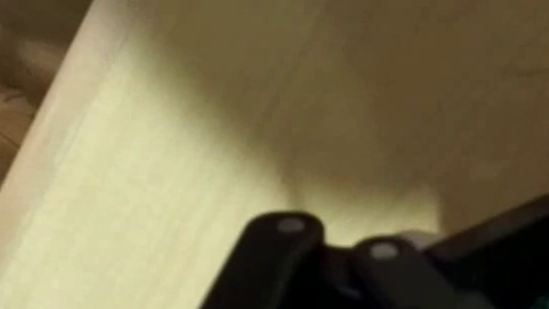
more distant: the table seen at <422, 76> or the surface at <108, 29>	surface at <108, 29>
the surface at <548, 171> range from camera (centimetres)	28.4
the surface at <104, 177>/the surface at <423, 121> closer to camera	surface at <423, 121>
the surface at <356, 169> camera distance (centimetres)	31.4
camera range to the surface at <516, 142> (centimetres)	28.6
range the surface at <516, 142> to the table seen at <422, 76> (centimetres)	4.6
